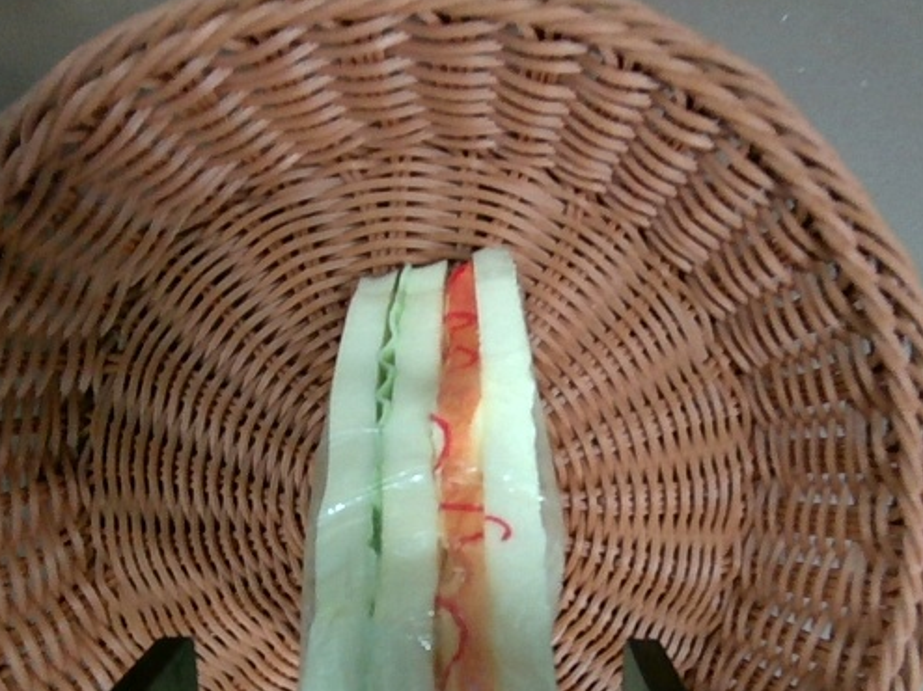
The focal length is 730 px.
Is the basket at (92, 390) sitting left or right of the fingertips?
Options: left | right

left

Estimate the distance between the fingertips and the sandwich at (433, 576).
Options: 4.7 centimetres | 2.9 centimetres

2.9 centimetres

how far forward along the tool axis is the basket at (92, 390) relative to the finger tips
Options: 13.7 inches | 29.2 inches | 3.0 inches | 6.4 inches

3.0 inches

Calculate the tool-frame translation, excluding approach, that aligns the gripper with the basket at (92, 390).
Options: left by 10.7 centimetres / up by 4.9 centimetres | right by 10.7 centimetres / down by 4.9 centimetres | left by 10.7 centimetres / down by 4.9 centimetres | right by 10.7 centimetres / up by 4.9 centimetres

left by 10.7 centimetres / up by 4.9 centimetres

